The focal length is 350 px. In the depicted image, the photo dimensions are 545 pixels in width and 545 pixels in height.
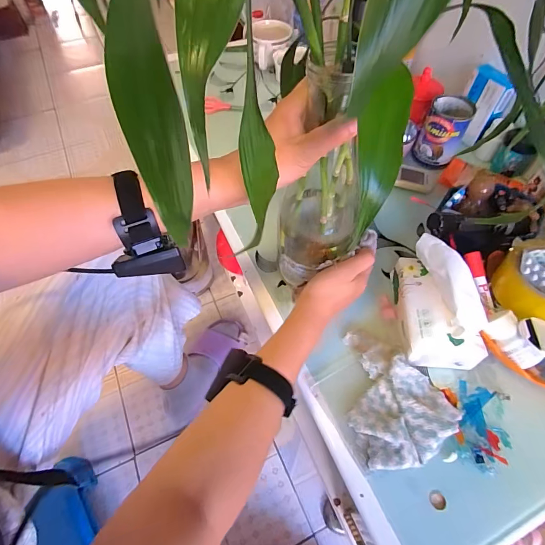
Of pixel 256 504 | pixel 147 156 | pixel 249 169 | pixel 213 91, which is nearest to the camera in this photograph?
pixel 147 156

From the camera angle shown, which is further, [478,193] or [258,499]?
[258,499]

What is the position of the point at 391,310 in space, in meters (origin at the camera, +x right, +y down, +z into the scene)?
(0.166, 0.053, 0.481)

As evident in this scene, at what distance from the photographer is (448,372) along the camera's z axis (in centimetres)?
45.3

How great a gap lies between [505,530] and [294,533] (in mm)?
460

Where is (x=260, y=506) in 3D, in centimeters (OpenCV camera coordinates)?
(-2.5, 48.4, 71.8)

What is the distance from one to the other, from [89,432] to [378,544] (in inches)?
27.53

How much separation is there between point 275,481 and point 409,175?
2.247ft

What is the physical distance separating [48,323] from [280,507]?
1.939 ft

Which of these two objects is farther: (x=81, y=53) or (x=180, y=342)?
(x=81, y=53)

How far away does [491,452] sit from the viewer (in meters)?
0.40

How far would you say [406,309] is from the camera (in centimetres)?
45.5

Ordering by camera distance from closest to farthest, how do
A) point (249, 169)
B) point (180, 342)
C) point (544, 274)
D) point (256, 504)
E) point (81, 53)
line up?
point (249, 169)
point (544, 274)
point (180, 342)
point (256, 504)
point (81, 53)

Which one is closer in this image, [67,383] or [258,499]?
[67,383]

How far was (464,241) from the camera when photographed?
0.50 meters

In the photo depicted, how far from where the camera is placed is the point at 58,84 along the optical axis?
156.0 centimetres

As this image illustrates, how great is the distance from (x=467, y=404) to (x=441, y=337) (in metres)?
0.09

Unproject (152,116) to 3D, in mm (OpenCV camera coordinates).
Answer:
(-66, -86, 190)

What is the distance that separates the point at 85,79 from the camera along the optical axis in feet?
5.22

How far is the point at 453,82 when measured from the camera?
0.70m

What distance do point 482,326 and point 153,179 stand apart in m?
0.40

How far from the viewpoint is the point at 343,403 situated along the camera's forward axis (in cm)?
42.3

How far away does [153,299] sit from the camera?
50.3 cm
